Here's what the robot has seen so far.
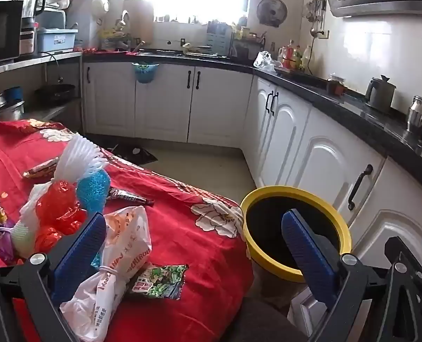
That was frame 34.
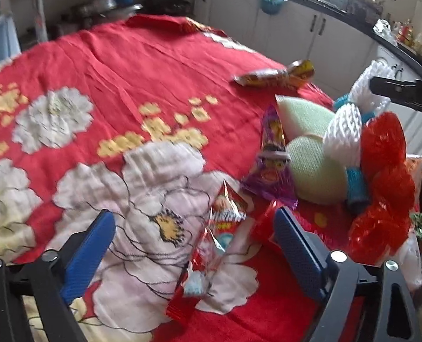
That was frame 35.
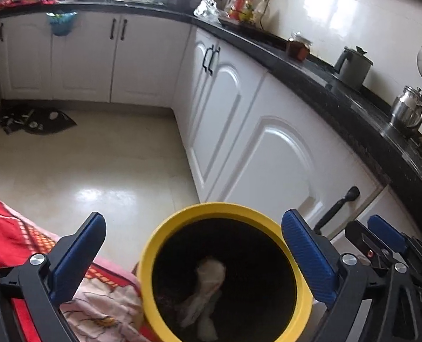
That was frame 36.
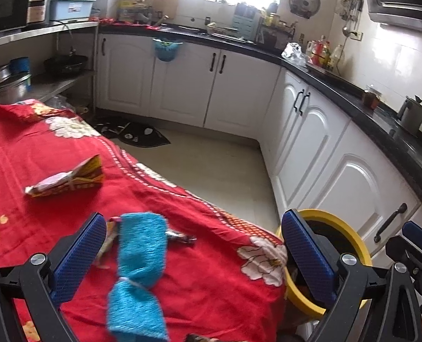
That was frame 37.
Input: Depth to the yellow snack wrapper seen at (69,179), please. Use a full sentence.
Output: Relative to the camera, the yellow snack wrapper seen at (69,179) sits at a depth of 25.3 centimeters.
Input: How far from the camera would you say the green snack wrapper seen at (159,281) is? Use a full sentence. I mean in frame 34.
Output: Along the camera's viewing axis, the green snack wrapper seen at (159,281) is 20.0 centimeters out.
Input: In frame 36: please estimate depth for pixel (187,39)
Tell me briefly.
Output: Pixel (187,39) sits 108.3 centimeters from the camera.
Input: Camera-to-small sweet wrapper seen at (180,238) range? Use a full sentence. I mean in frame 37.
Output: The small sweet wrapper seen at (180,238) has a depth from the camera of 27.2 centimeters.
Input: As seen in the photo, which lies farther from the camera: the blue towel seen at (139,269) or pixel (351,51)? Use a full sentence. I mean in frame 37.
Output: Measured from the camera, the farther of the blue towel seen at (139,269) and pixel (351,51) is pixel (351,51).
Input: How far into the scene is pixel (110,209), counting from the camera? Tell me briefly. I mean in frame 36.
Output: Pixel (110,209) is at a depth of 84.2 centimeters.
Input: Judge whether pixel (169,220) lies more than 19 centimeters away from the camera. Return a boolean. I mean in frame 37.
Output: True
